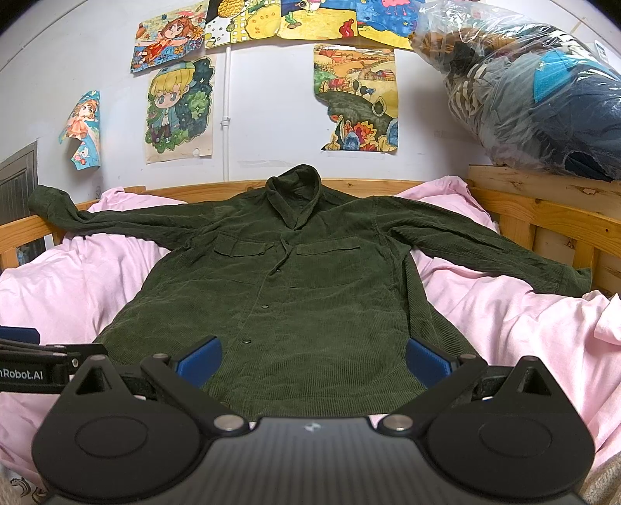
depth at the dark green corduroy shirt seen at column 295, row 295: 50.6 cm.
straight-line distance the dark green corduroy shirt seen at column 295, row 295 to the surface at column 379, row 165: 54.5 cm.
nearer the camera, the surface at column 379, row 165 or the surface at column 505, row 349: The surface at column 505, row 349.
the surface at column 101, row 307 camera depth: 38.1 cm.
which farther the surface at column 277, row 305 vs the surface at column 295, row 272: The surface at column 295, row 272.
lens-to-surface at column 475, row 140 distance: 79.6 cm.
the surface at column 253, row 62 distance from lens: 73.4 cm.
